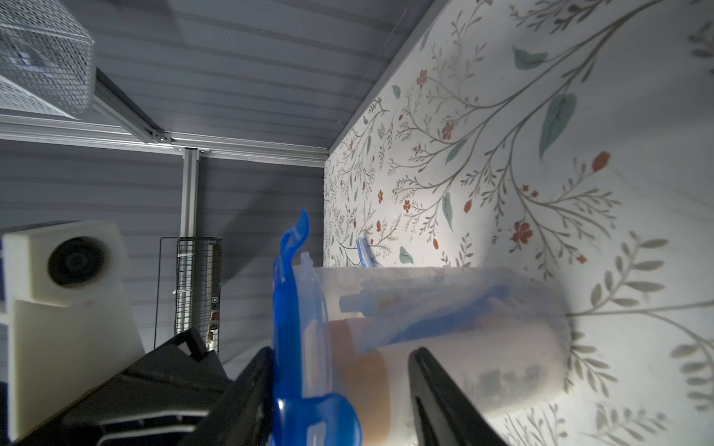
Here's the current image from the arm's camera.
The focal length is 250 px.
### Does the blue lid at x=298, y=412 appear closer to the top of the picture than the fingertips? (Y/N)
N

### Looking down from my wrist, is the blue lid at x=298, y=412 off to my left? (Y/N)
Y

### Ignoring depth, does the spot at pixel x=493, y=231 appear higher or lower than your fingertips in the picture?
higher

